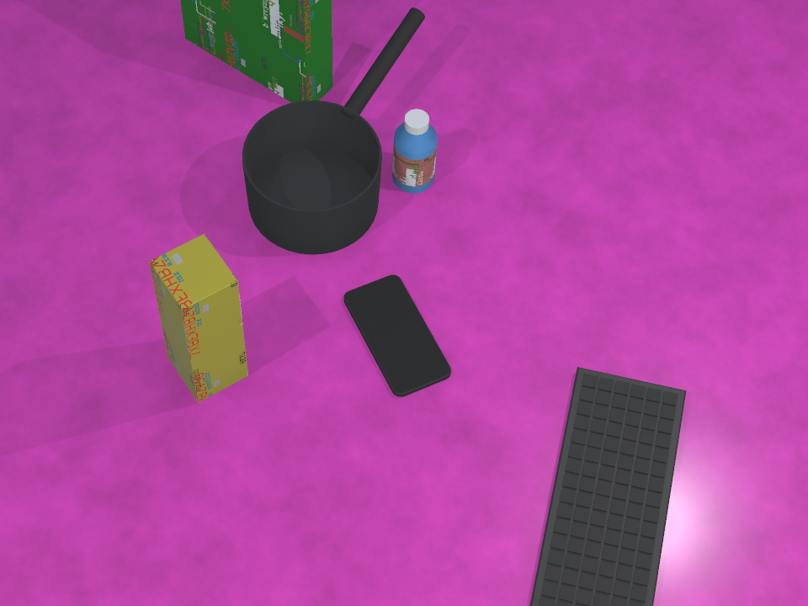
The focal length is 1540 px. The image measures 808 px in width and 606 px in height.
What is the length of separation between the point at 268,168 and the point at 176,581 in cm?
56.3

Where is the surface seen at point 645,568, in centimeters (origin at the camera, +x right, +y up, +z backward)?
(26.4, -29.1, -168.4)

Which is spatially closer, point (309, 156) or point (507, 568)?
point (507, 568)

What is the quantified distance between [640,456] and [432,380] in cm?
25.7

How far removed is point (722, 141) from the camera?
79.54 inches

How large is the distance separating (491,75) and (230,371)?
0.577 meters

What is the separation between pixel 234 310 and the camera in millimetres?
1679

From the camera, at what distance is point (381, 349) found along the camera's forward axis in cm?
182.8

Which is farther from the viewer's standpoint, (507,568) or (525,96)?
(525,96)

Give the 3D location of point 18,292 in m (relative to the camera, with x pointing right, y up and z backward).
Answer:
(-0.467, 0.013, -1.862)

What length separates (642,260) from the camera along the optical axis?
6.290 feet

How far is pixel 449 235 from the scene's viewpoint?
192.8 cm

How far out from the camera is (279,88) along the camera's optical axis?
202.4 cm

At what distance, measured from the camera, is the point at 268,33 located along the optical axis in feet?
6.372

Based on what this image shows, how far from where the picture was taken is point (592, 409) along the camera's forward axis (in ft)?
5.867

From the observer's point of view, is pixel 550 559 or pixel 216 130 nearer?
pixel 550 559

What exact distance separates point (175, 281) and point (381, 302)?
317 millimetres

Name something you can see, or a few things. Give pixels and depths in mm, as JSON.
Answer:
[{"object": "bottle", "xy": [414, 152], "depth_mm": 1890}, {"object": "pot", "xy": [320, 164], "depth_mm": 1974}]
